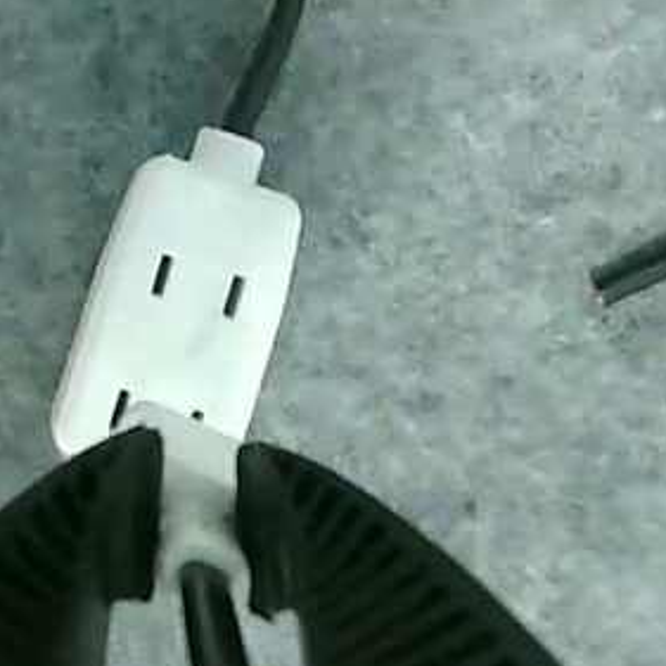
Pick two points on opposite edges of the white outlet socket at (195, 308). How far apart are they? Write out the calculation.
Actual size ≈ 3.0 cm
Opposite edges: (92, 276), (275, 334)
Apparent size = √((275 - 92)² + (334 - 276)²) = 192 px
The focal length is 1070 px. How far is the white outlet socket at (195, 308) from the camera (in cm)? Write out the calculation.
Depth = focal length · actual size / apparent size = 1070 · 3.0 / 192 = 16.7 cm
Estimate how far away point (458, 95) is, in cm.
19.0
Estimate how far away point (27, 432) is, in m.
0.18
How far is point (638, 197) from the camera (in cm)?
19.3
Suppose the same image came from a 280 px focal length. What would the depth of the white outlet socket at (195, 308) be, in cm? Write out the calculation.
Depth = focal length · actual size / apparent size = 280 · 3.0 / 192 = 4.4 cm
